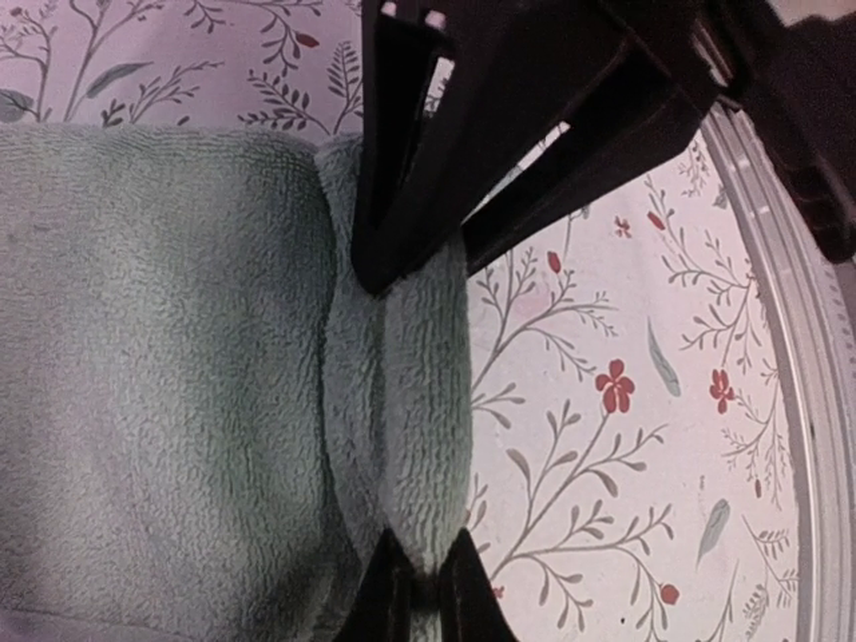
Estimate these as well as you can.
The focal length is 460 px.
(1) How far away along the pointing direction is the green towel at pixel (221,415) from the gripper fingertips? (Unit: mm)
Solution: 15
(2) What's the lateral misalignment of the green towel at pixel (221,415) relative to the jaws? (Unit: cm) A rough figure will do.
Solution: left: 5
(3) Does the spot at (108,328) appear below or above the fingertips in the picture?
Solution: above
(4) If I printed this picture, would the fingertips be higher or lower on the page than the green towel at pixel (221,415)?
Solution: lower
